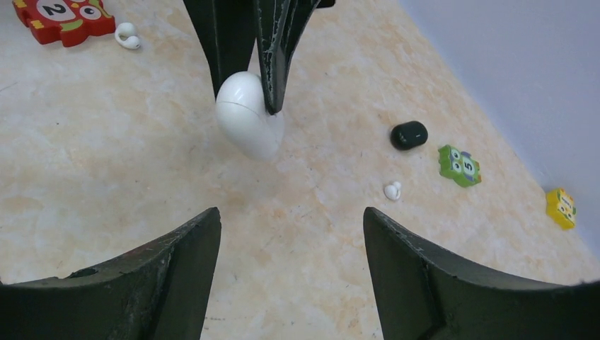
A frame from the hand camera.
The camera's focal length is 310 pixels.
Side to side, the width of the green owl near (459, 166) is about 7.3 cm.
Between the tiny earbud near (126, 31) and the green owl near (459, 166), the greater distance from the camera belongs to the green owl.
